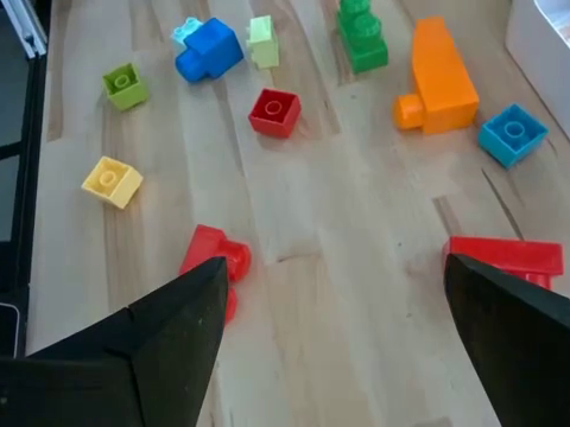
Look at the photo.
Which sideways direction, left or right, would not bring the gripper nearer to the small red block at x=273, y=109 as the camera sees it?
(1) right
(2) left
1
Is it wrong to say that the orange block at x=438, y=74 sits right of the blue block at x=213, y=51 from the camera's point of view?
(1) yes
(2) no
2
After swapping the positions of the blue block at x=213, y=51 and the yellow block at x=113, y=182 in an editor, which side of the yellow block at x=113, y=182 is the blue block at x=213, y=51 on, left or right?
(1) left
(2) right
1
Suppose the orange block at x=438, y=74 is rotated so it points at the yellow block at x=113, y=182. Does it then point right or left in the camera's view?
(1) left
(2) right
1
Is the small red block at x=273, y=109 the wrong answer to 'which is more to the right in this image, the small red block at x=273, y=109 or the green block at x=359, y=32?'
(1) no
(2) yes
2
